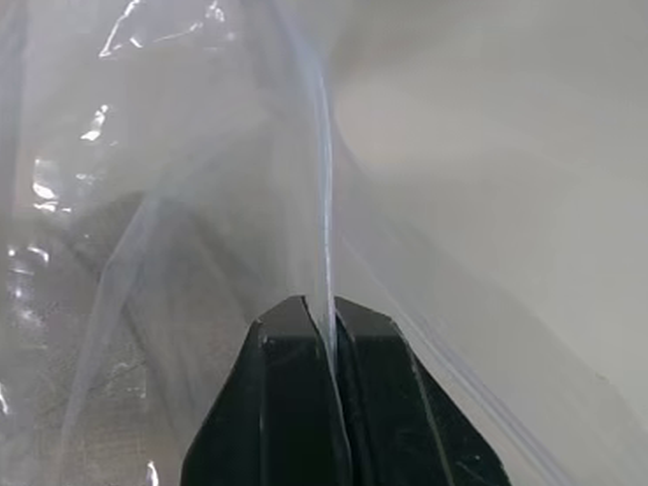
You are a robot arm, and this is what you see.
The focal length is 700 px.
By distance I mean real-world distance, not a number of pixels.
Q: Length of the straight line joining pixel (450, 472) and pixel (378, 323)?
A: About 2.2 cm, straight-line.
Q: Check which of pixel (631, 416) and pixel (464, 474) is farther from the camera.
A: It would be pixel (631, 416).
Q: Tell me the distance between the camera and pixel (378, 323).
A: 8.1 cm from the camera.
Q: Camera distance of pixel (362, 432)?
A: Pixel (362, 432) sits about 6.6 cm away.
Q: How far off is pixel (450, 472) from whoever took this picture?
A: 6.3 cm.
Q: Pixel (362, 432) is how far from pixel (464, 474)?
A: About 1.0 cm apart.
